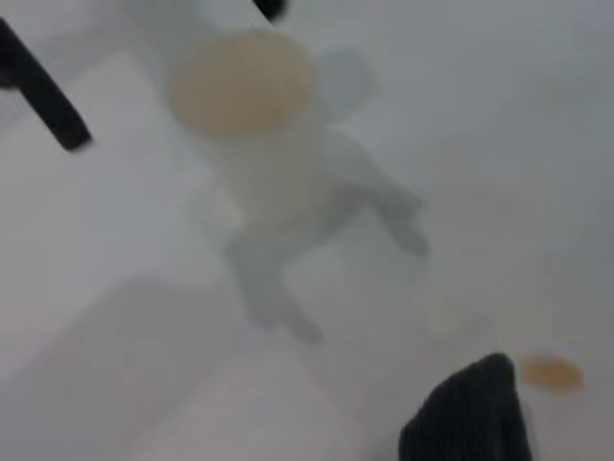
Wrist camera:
the little orange-brown blotch, width 16mm
What does the little orange-brown blotch measure lengthwise? 26mm
